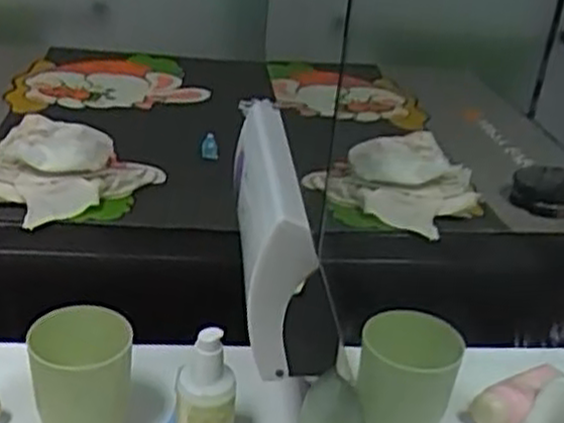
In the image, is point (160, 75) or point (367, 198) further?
point (160, 75)

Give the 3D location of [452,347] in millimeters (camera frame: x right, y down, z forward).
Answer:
(131, 105, 603)

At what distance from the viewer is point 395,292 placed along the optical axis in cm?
86.8

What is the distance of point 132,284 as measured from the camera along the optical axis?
80.7cm

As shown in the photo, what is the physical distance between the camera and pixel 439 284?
2.820ft

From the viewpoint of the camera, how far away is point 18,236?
0.772 meters

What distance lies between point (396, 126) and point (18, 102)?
1.735ft

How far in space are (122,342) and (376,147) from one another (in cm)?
39.9

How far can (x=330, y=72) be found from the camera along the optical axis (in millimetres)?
1350

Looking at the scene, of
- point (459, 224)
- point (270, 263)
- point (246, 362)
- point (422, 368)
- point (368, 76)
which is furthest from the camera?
point (368, 76)

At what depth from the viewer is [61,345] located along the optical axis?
0.571m

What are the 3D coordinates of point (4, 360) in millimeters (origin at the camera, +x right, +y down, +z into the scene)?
(-252, 135, 702)

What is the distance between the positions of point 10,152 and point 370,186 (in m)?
0.384

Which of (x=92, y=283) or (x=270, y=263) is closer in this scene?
(x=270, y=263)

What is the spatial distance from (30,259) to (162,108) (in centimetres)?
38.2

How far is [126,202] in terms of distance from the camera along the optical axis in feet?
2.712

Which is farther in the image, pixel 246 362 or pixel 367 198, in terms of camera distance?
pixel 367 198

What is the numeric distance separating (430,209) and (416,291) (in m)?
0.091

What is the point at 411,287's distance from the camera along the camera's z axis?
0.861 metres

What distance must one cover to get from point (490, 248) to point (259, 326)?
39.1 cm

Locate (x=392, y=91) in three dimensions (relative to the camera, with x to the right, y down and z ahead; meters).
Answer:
(0.179, -0.194, 1.276)

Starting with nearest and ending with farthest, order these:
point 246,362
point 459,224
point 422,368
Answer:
point 422,368 → point 246,362 → point 459,224

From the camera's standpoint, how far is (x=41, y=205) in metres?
0.771
